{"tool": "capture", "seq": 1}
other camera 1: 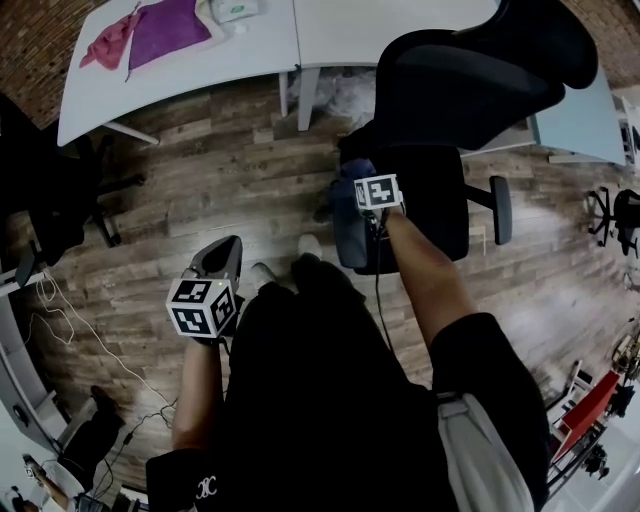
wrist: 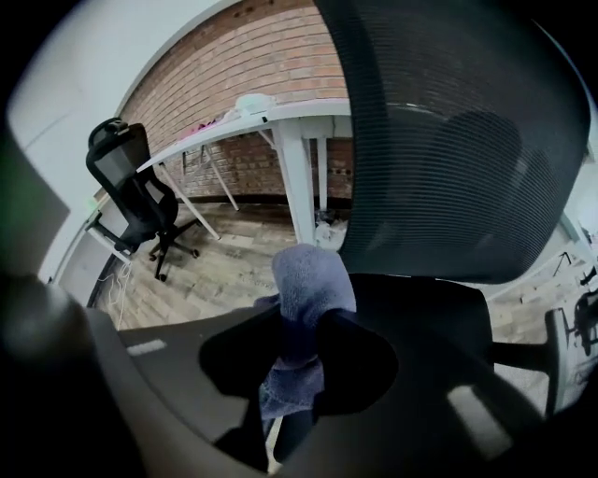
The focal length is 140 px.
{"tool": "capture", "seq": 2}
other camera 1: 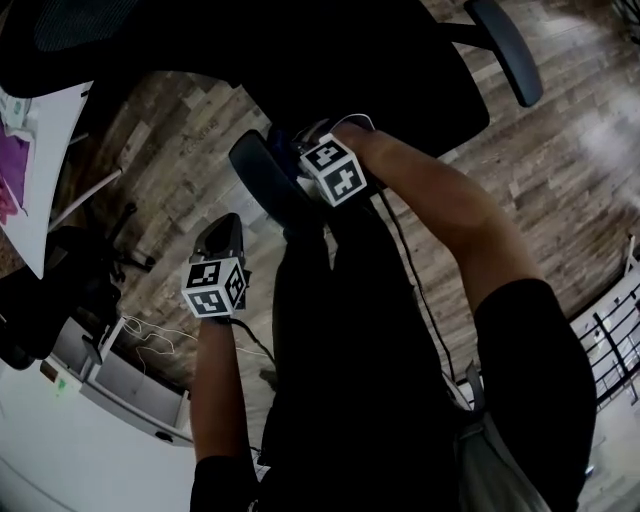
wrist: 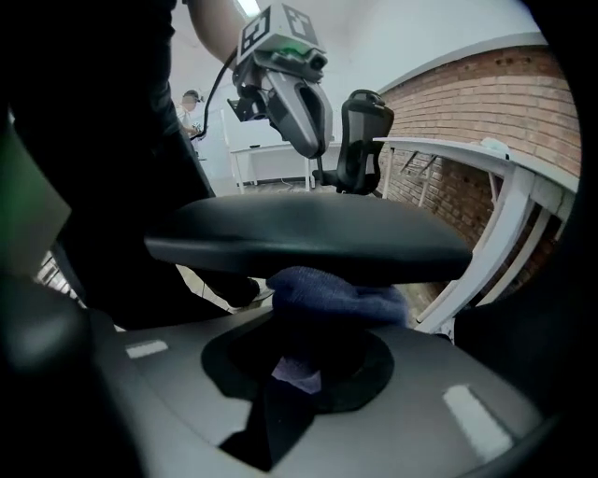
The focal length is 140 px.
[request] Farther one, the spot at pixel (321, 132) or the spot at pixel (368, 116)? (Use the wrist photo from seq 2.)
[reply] the spot at pixel (368, 116)
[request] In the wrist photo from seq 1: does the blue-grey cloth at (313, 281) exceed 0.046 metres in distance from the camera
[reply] yes
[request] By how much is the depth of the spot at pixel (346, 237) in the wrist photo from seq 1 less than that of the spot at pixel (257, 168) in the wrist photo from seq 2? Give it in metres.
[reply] 2.512 metres
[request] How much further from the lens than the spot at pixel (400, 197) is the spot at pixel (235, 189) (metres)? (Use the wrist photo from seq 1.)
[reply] 1.090 metres
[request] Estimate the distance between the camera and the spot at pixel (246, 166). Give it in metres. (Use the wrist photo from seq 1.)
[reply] 0.991 metres
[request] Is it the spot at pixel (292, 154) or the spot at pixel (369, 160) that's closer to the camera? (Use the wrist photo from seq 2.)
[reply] the spot at pixel (369, 160)
